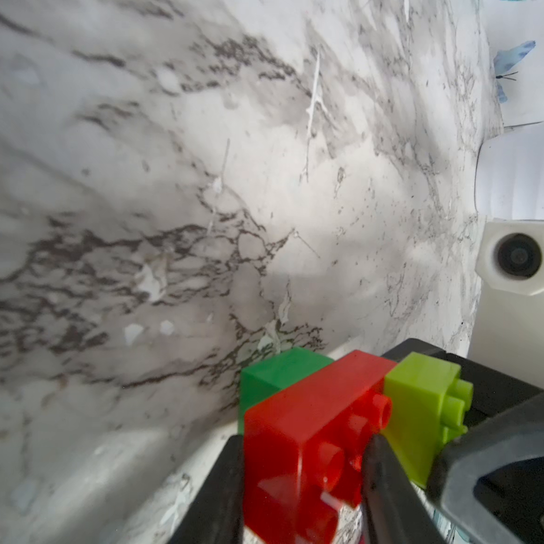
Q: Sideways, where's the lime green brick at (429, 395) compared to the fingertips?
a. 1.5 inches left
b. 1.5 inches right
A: b. 1.5 inches right
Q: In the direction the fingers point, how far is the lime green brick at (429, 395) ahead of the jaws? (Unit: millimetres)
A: 5 millimetres.
